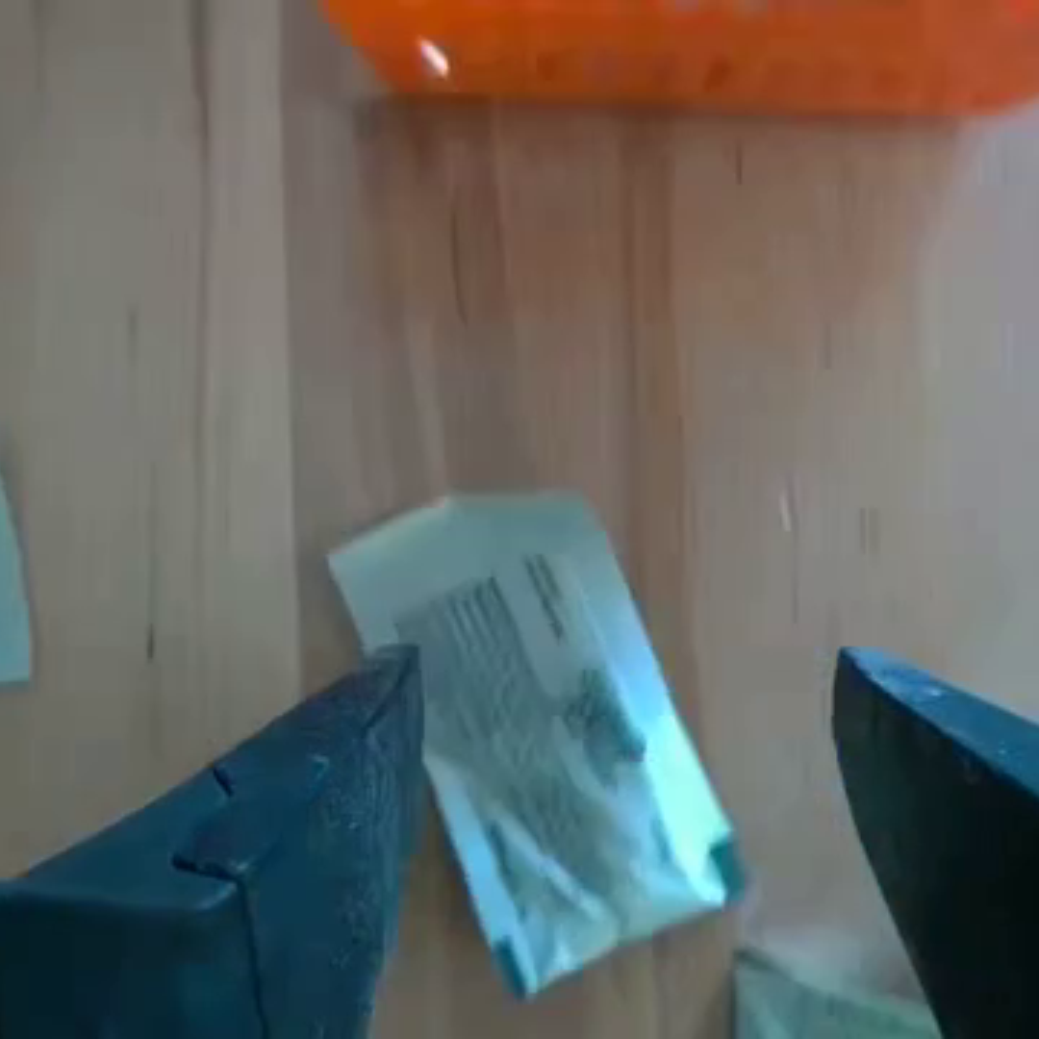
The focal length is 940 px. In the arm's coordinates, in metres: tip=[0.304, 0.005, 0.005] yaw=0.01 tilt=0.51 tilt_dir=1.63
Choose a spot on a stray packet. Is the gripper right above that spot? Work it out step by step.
Stray packet: at (590, 835)
Where the gripper would land: (635, 683)
Gap right in the image ~ -0.006 m
Gap up in the image ~ -0.019 m
Image right, in the arm's axes = (cos(yaw), sin(yaw)) = (cos(0.01), sin(0.01)) = (1.000, 0.010)
Image up, in the arm's axes = (-sin(yaw), cos(yaw)) = (-0.010, 1.000)
Move = gap right * image right + gap up * image up = -0.006 * (1.000, 0.010) + (-0.019) * (-0.010, 1.000) = (-0.006, -0.019) m
Goal = tip + move = (0.304, 0.005) + (-0.006, -0.019) = (0.298, -0.014) m
Length of the move = sqrt((-0.006)**2 + (-0.019)**2) = 0.01992 m
Lined up (within 0.02 m)? 0.01992 < 0.02, so yes
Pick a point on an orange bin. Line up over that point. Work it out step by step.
Orange bin: at (772, 56)
Where the gripper would land: (635, 683)
Gap right in the image ~ 0.017 m
Gap up in the image ~ 0.075 m
Image right, in the arm's axes = (cos(yaw), sin(yaw)) = (cos(0.01), sin(0.01)) = (1.000, 0.010)
Image up, in the arm's axes = (-sin(yaw), cos(yaw)) = (-0.010, 1.000)
Move = gap right * image right + gap up * image up = 0.017 * (1.000, 0.010) + 0.075 * (-0.010, 1.000) = (0.016, 0.075) m
Goal = tip + move = (0.304, 0.005) + (0.016, 0.075) = (0.320, 0.080) m
Length of the move = sqrt(0.016**2 + 0.075**2) = 0.077 m
Lined up before the move (within 0.02 m)? 0.077 >= 0.02, so no
